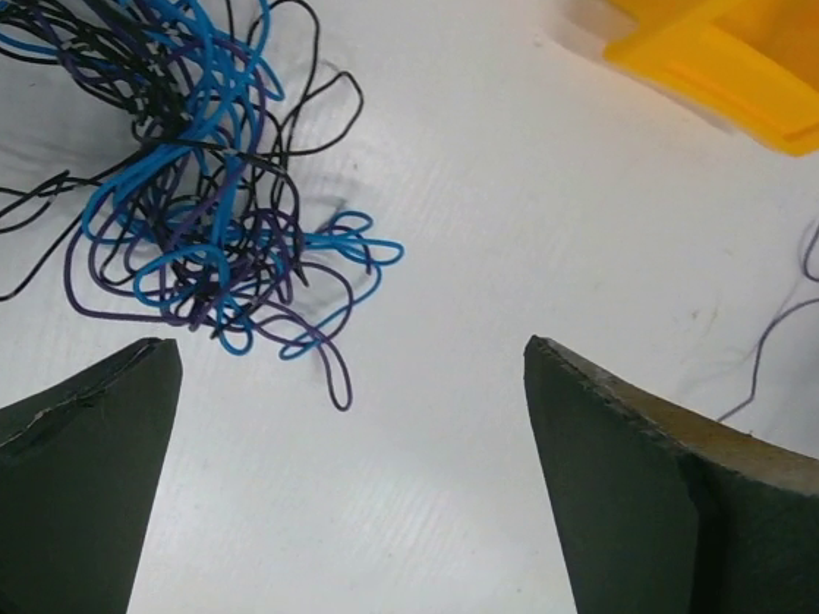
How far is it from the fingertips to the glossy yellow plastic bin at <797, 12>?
~258mm

